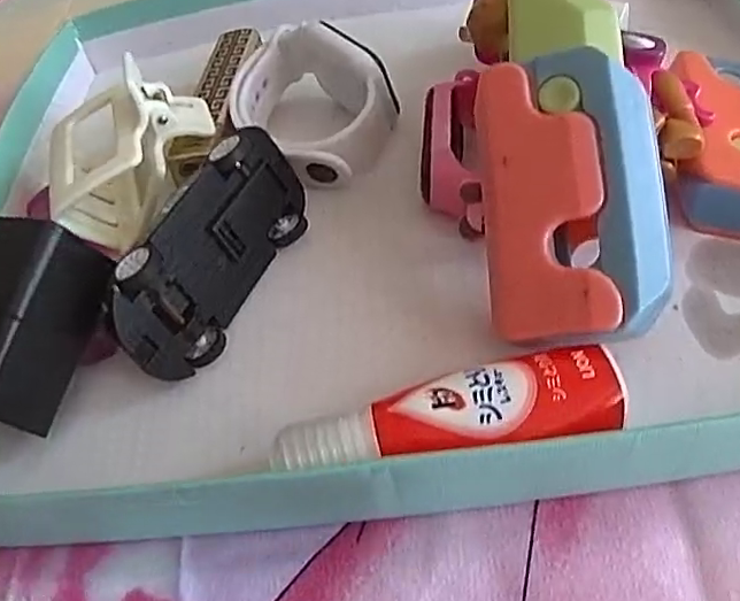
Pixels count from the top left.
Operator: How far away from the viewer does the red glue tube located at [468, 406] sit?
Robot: 0.141 m
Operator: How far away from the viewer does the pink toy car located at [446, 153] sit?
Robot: 0.193 m
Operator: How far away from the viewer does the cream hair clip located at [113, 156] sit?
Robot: 0.206 m
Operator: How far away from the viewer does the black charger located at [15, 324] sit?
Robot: 0.157 m
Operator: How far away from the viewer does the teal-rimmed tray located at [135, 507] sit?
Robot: 0.137 m
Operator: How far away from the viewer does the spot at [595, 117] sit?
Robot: 0.153 m
